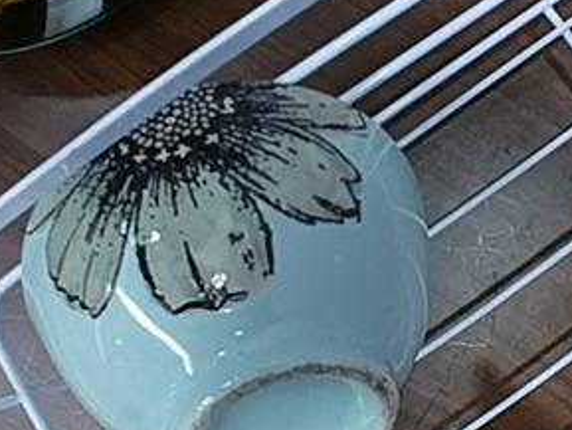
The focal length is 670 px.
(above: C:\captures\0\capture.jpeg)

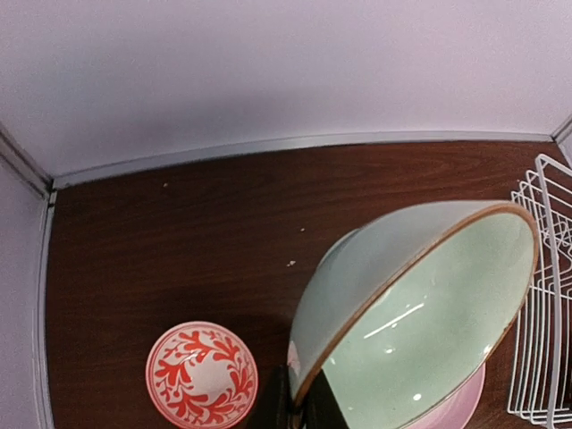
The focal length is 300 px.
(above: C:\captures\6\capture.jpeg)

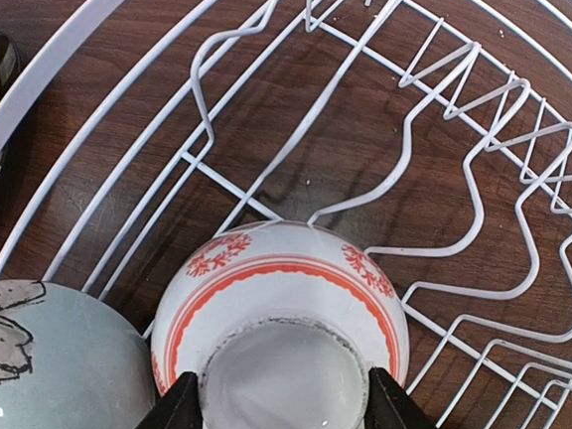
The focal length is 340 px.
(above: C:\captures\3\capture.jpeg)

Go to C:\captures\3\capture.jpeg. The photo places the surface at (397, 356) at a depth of 0.11 metres.
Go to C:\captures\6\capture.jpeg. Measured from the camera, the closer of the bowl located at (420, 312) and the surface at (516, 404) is the bowl located at (420, 312).
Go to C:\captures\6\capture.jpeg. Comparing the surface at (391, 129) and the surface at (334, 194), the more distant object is the surface at (391, 129).
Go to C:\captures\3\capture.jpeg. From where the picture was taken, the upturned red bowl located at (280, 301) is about 0.10 metres away.
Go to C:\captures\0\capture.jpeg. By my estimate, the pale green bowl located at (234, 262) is 0.14 metres from the camera.
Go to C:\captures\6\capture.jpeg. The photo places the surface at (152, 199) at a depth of 0.40 metres.
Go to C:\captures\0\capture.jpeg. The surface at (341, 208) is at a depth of 0.15 metres.
